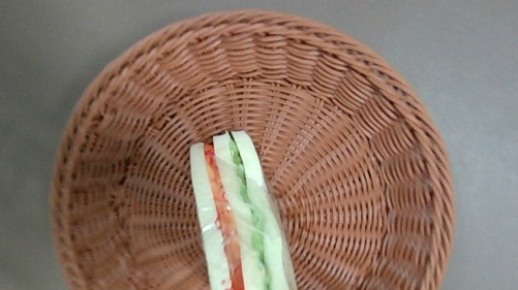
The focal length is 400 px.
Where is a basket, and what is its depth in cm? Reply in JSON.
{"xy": [129, 183], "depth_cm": 33.0}
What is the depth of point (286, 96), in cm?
30.7
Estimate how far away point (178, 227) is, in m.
0.331
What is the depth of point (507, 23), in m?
0.294
